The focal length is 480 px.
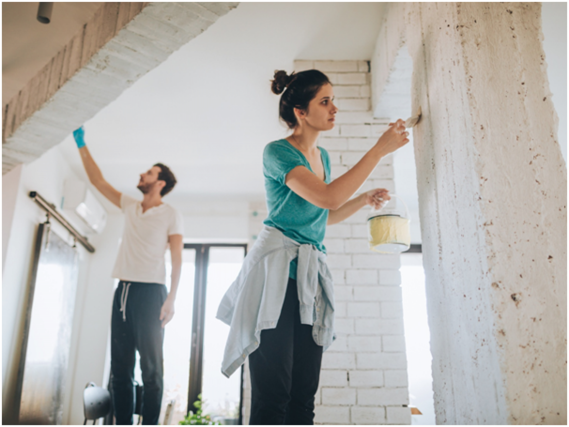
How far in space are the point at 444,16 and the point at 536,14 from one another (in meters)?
0.23

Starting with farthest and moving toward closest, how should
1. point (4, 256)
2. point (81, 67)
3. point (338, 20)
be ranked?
point (4, 256) → point (338, 20) → point (81, 67)

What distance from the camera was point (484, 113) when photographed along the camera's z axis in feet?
3.69

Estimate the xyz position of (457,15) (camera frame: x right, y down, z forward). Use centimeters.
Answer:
(45, -51, 123)

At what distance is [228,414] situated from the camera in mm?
4684

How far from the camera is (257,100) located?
11.5ft

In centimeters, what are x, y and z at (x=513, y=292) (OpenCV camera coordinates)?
(48, 16, 100)

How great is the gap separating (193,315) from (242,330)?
3883 millimetres

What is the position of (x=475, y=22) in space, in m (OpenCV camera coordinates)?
(0.49, -0.49, 1.22)

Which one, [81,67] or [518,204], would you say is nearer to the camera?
[518,204]

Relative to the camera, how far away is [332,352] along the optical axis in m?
2.40

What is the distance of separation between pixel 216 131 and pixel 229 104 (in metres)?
0.48

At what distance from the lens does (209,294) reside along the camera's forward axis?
506 centimetres

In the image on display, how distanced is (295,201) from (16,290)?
2886 mm

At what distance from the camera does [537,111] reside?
112 cm

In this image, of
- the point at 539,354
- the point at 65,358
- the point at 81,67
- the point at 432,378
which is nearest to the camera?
the point at 539,354

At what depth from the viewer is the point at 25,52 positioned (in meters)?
2.70

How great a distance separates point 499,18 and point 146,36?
1.38 metres

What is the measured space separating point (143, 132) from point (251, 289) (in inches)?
118

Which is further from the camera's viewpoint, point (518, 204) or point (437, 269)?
point (437, 269)

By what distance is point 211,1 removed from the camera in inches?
69.9

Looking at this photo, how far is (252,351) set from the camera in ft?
4.14

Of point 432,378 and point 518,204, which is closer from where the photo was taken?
point 518,204
